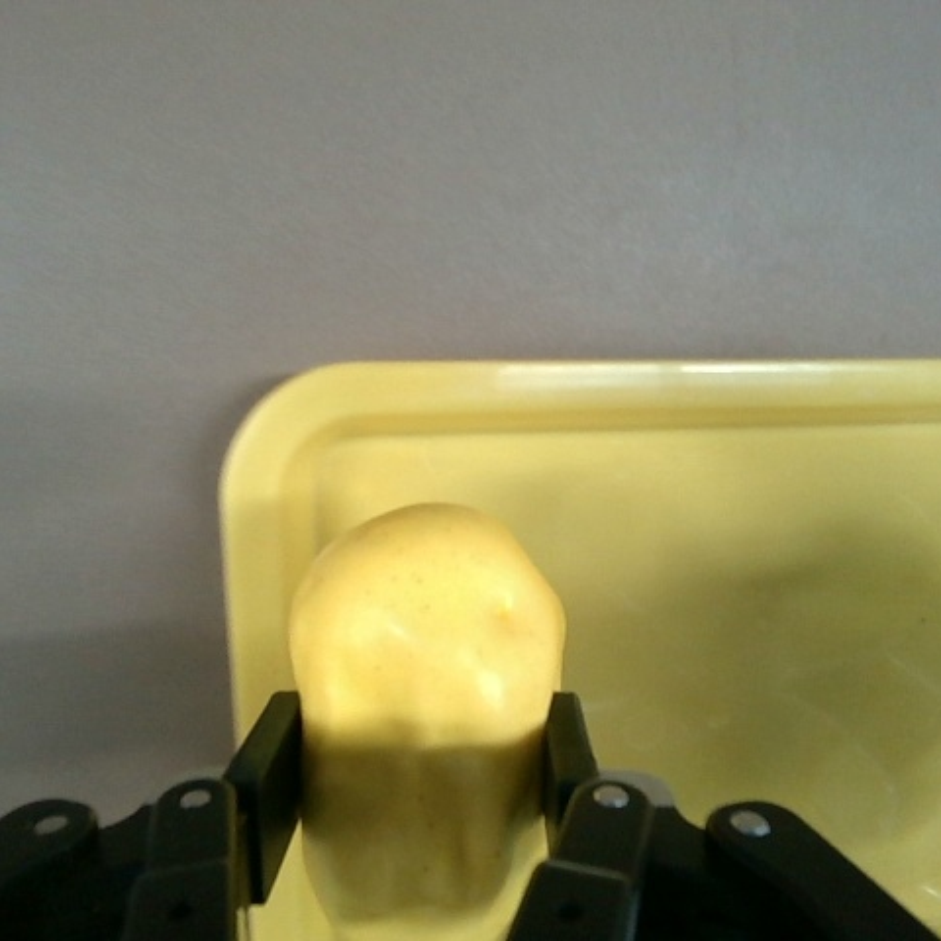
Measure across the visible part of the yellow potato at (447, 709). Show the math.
Physical size ≈ 4.6 cm
Edges: (305, 722), (549, 701)
Size in pixels = √((549 - 305)² + (722 - 701)²) = 245 px
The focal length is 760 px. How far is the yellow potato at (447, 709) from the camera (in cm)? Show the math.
Depth = focal length · physical size / size in pixels = 760 · 4.6 / 245 = 14.3 cm
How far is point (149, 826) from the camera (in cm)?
11.1
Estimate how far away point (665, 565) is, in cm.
24.8
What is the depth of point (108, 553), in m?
0.220
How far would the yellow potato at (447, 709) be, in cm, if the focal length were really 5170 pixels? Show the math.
Depth = focal length · physical size / size in pixels = 5170 · 4.6 / 245 = 97.1 cm
